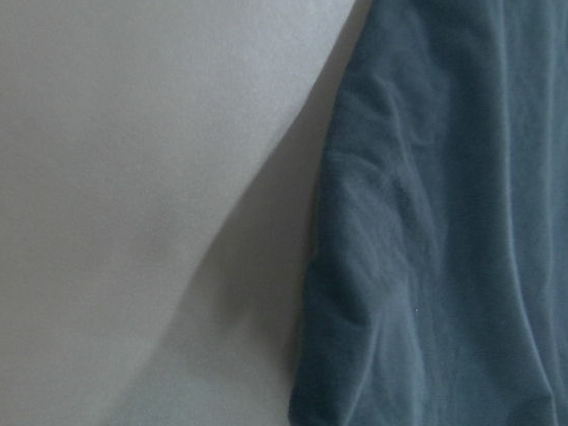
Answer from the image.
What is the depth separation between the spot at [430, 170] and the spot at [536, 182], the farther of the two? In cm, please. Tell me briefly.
Around 6.7 cm deeper.
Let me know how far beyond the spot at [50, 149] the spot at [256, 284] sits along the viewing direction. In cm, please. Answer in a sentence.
I'd say 4.7 cm.
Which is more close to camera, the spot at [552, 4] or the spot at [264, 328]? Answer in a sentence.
The spot at [264, 328] is nearer.
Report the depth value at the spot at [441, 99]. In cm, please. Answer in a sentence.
Its depth is about 23.0 cm.
